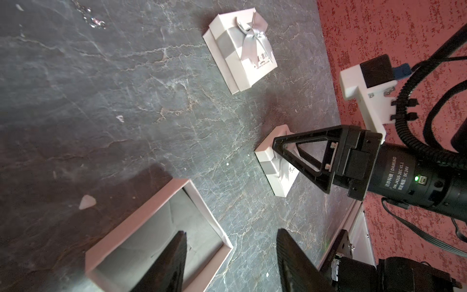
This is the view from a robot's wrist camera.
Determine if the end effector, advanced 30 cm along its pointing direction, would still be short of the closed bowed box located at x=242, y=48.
No
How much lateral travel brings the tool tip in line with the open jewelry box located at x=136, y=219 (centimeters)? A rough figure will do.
7 cm to the left
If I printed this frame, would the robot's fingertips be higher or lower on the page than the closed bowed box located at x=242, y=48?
Lower
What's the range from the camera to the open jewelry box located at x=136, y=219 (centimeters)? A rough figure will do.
12 cm
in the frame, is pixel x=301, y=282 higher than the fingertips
No
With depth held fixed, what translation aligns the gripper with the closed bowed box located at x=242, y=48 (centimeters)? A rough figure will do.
1 cm to the right; 10 cm up
